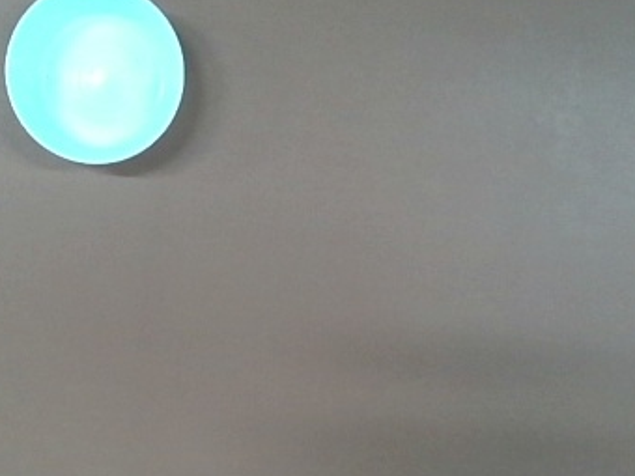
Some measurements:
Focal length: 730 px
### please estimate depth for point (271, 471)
560 mm

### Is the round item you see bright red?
No, it's light turquoise.

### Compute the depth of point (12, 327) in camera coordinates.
521 mm

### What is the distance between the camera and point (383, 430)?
570 mm

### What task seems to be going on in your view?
No task is clearly under way; a bowl is just sitting on a plain grey surface.

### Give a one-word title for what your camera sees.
Bowl

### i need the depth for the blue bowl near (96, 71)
508 mm

